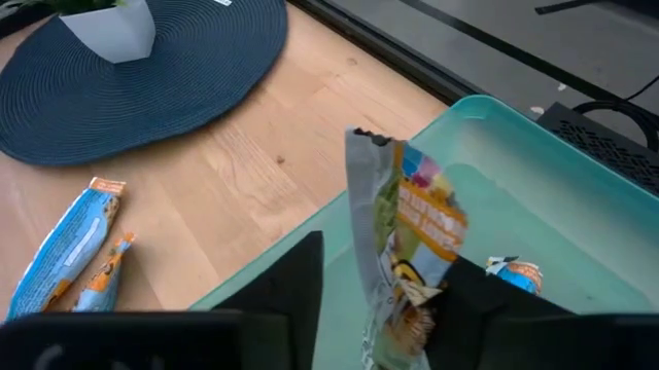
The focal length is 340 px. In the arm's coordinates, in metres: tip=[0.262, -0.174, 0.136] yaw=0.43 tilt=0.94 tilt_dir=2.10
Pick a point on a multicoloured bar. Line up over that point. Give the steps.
Multicoloured bar: at (412, 247)
Going straight down, the gripper lands at: (363, 244)
Error right in the picture: about 0.012 m
Error up in the picture: about -0.012 m
Picture right, in the arm's axes = (cos(yaw), sin(yaw)) = (cos(0.43), sin(0.43)) = (0.909, 0.417)
Picture up, in the arm's axes = (-sin(yaw), cos(yaw)) = (-0.417, 0.909)
Move = error right * picture right + error up * picture up = 0.012 * (0.909, 0.417) + (-0.012) * (-0.417, 0.909) = (0.016, -0.006) m
Target = tip + move = (0.262, -0.174) + (0.016, -0.006) = (0.278, -0.180) m
Distance to move = sqrt(0.016^2 + (-0.006)^2) = 0.017 m
Lined up already (within 0.02 m)? 0.017 < 0.02, so yes
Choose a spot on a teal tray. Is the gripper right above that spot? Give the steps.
Teal tray: at (577, 185)
Going straight down, the gripper lands at: (363, 244)
Error right in the picture: about 0.145 m
Error up in the picture: about 0.083 m
Picture right, in the arm's axes = (cos(yaw), sin(yaw)) = (cos(0.43), sin(0.43)) = (0.909, 0.417)
Picture up, in the arm's axes = (-sin(yaw), cos(yaw)) = (-0.417, 0.909)
Move = error right * picture right + error up * picture up = 0.145 * (0.909, 0.417) + 0.083 * (-0.417, 0.909) = (0.097, 0.136) m
Target = tip + move = (0.262, -0.174) + (0.097, 0.136) = (0.359, -0.038) m
Distance to move = sqrt(0.097^2 + 0.136^2) = 0.167 m
Lined up (within 0.02 m)? 0.167 >= 0.02, so no
